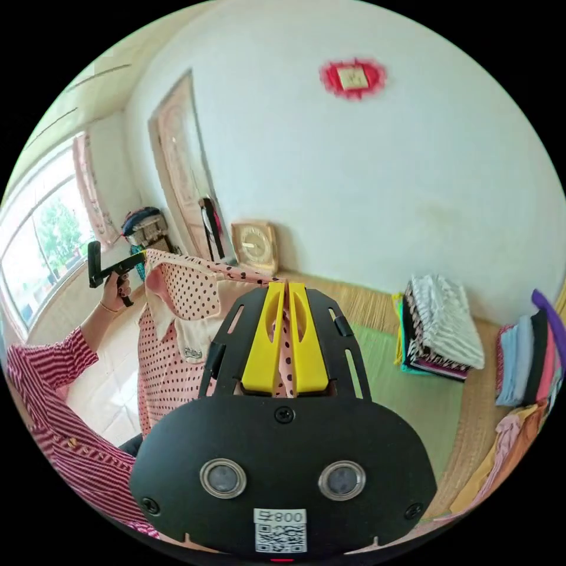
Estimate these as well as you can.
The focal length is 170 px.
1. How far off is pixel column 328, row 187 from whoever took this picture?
It's about 68.9 centimetres away.
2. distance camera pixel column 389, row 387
I'd estimate 48.6 centimetres.
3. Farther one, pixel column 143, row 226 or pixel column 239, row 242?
The farther one is pixel column 143, row 226.
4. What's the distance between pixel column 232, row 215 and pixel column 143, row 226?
~135.6 centimetres
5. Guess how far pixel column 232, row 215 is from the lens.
I'd say 114.6 centimetres.
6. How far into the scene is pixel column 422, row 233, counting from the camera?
Around 54.7 centimetres.
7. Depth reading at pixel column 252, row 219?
I'd estimate 105.5 centimetres.
